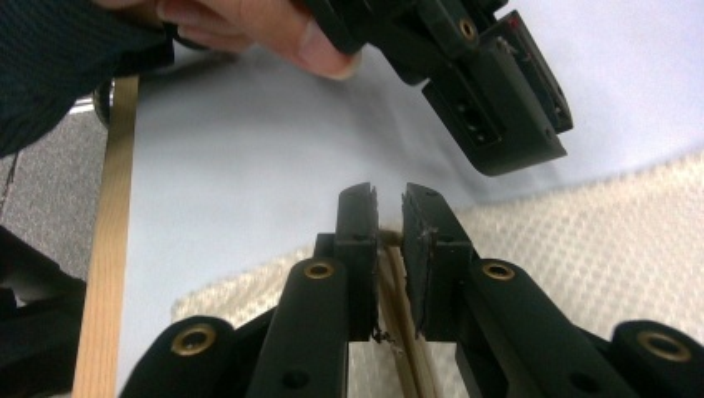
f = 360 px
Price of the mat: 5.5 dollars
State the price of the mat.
The mat costs 5.5 dollars.

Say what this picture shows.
A black gripper points over a white tabletop with a cream textured mat, while a person's hand is near another black device at the top.

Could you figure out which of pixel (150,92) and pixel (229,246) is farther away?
Pixel (150,92).

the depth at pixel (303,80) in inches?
7.1 inches.

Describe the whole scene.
Two black gripper jaws with brass-coloured rings reach up from the bottom of the view, with a thin tan item visible between them. Beyond them are a white tabletop with a wooden edge and a cream textured mat. At the top, a person's hand in a dark sleeve is beside another black mechanical device, and grey flooring shows on the left.

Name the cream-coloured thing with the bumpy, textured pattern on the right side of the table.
It looks like a textured mat or cloth.

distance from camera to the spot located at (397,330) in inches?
3.9 inches.

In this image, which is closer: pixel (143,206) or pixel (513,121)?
Pixel (513,121).

